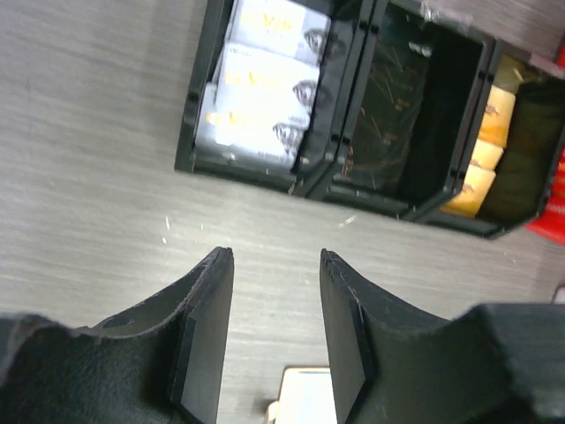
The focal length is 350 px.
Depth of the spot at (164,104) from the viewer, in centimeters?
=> 31cm.
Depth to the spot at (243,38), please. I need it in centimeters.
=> 29cm.
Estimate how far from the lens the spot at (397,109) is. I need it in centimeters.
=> 35cm.
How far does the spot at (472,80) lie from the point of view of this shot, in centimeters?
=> 30cm.
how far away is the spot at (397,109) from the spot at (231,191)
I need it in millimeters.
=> 189mm.
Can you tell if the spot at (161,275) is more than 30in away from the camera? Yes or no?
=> No.
